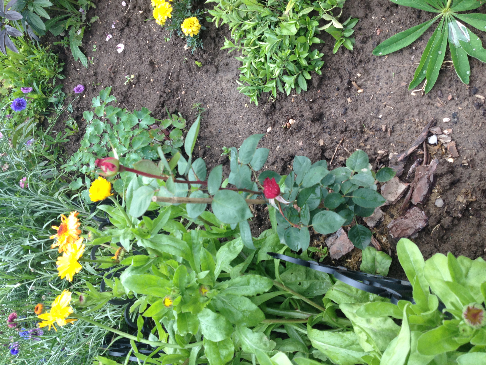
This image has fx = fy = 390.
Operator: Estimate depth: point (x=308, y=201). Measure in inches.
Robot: 19.7 inches
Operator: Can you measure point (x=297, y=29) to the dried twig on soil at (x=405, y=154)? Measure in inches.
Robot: 11.5 inches
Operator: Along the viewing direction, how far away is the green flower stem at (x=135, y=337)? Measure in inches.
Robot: 22.1 inches
